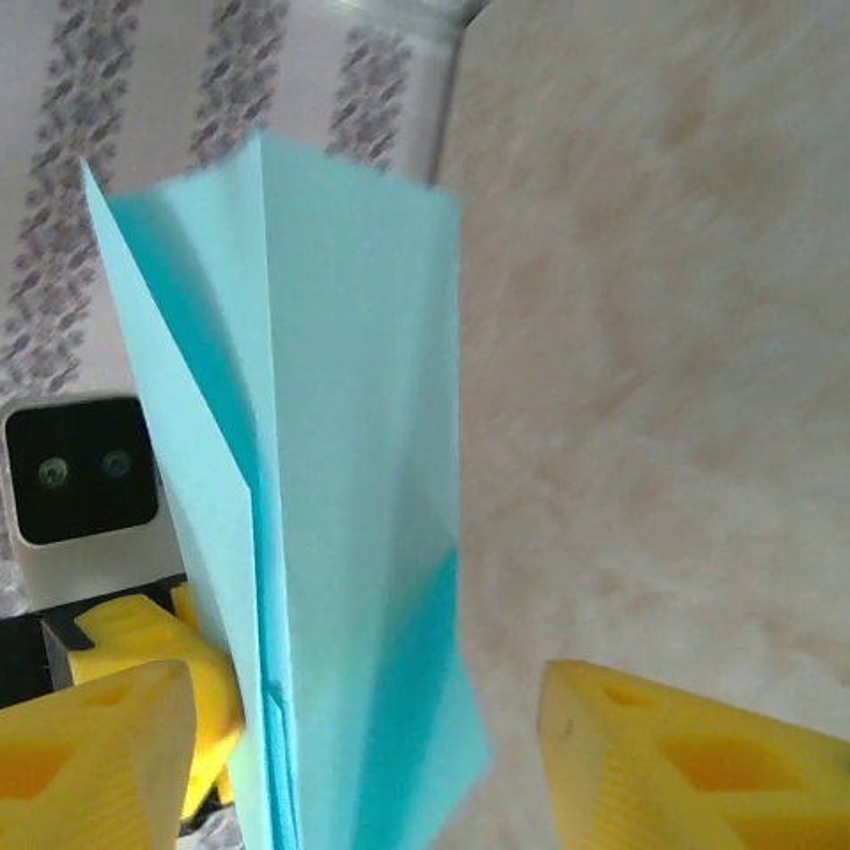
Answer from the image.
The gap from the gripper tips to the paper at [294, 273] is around 67 mm.
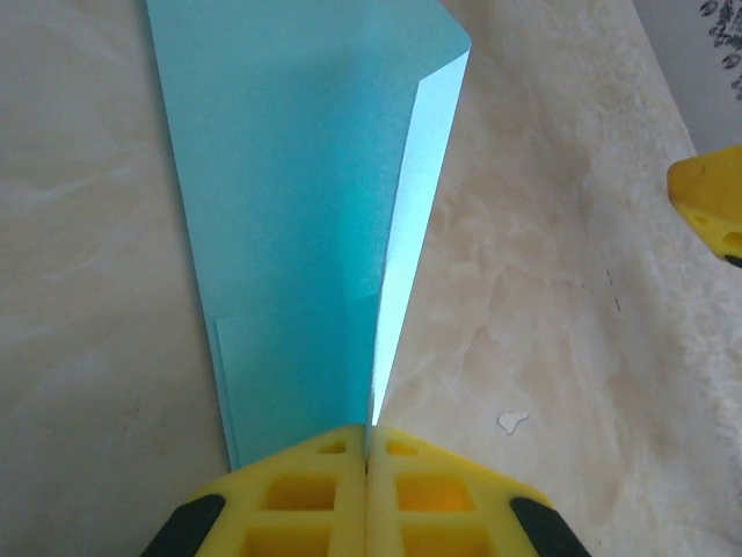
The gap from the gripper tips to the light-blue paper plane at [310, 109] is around 85 mm.
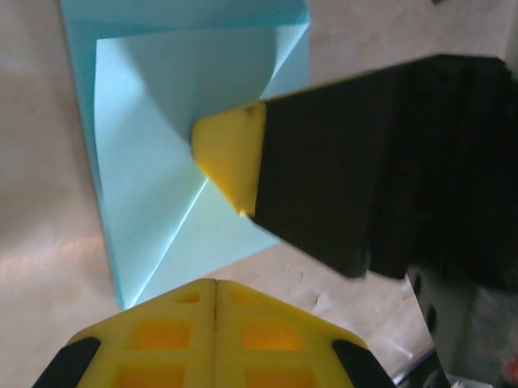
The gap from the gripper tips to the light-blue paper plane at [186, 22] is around 88 mm.
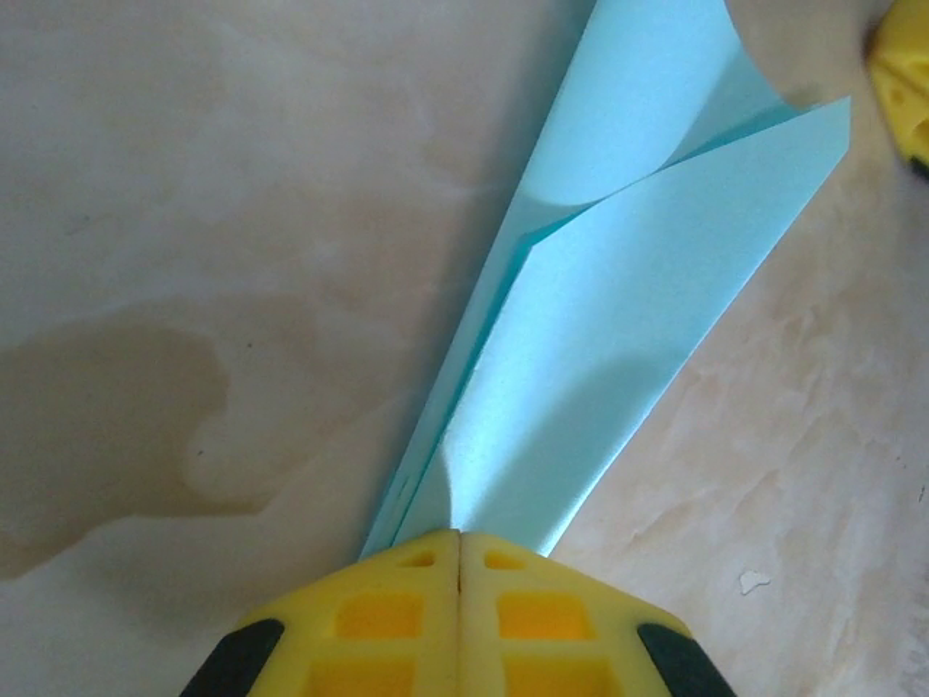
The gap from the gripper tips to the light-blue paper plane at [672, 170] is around 81 mm.
